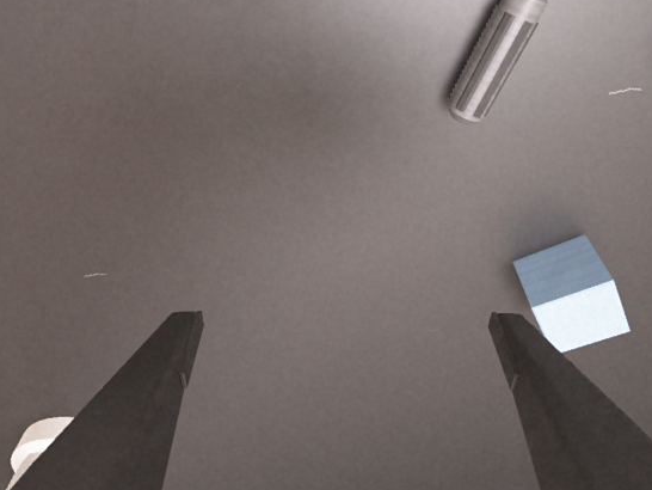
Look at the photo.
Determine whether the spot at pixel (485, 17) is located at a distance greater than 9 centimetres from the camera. yes
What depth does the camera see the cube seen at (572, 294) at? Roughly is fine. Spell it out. twenty-three centimetres
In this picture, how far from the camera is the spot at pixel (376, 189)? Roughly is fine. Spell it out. twenty-four centimetres
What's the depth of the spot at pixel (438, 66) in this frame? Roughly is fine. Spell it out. twenty-one centimetres
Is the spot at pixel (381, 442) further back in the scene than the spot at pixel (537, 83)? yes
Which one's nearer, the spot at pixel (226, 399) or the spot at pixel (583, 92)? the spot at pixel (583, 92)
